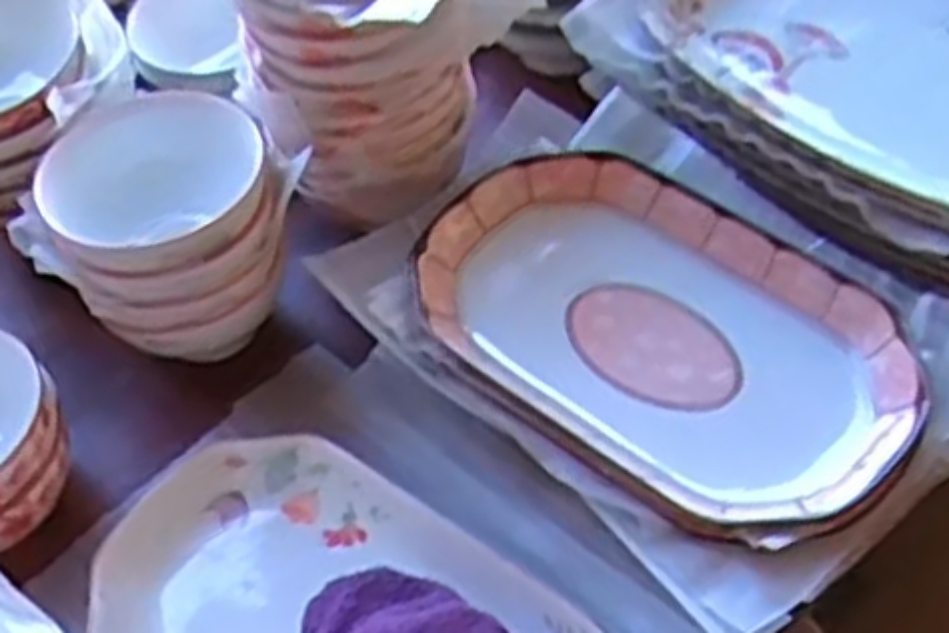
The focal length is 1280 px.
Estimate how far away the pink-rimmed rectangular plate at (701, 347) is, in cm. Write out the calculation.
Endpoints: (434, 217), (894, 474)
True size ~ 28.2 cm
Size in pixels = sqrt((894 - 434)**2 + (474 - 217)**2) = 527 px
Distance = focal length * true size / size in pixels = 1280 * 28.2 / 527 = 68.5 cm
